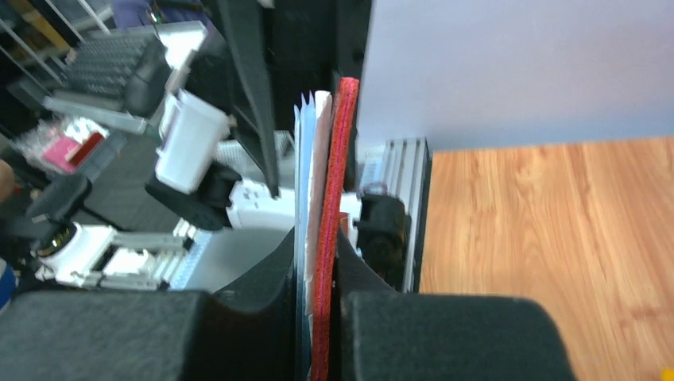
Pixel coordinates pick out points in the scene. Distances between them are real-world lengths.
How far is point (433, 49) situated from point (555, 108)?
252mm

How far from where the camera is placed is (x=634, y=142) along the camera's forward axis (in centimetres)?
58.7

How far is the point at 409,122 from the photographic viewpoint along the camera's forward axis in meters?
0.738

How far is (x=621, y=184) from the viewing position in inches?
21.50

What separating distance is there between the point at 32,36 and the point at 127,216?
261.4cm

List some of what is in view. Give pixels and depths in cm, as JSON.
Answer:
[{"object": "cards", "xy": [307, 175], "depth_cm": 8.2}]

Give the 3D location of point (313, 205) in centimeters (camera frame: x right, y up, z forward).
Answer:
(-0.5, -0.4, 8.1)

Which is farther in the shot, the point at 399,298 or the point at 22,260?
the point at 22,260

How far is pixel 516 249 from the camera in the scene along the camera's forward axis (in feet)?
1.748

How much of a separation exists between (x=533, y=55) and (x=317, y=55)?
0.507m

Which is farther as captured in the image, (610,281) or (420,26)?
(420,26)

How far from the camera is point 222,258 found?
2.373 feet

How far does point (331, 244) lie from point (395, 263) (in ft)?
1.583

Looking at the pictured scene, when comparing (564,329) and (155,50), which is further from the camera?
(155,50)

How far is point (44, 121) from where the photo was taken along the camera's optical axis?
3.279 meters

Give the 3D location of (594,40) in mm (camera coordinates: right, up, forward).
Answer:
(407, 231, 528)

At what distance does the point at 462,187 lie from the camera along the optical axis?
645 millimetres

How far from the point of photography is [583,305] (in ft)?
1.481
